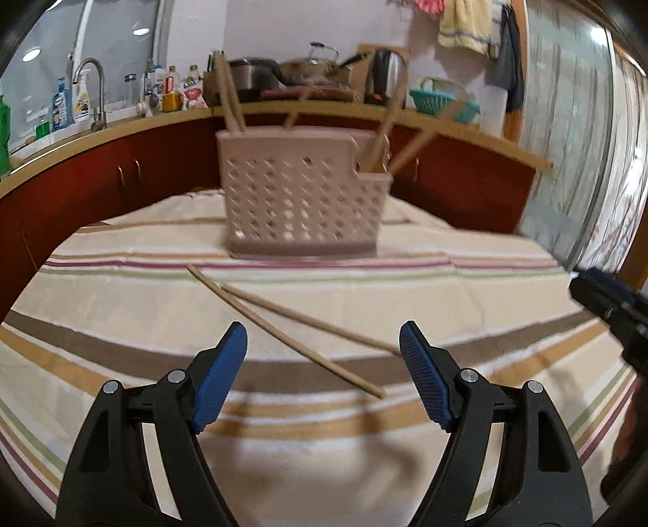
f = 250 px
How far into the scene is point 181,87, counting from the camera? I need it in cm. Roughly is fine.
83
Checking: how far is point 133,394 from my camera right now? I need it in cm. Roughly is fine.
6
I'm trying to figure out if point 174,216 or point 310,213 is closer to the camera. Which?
point 310,213
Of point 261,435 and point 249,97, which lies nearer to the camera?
point 261,435
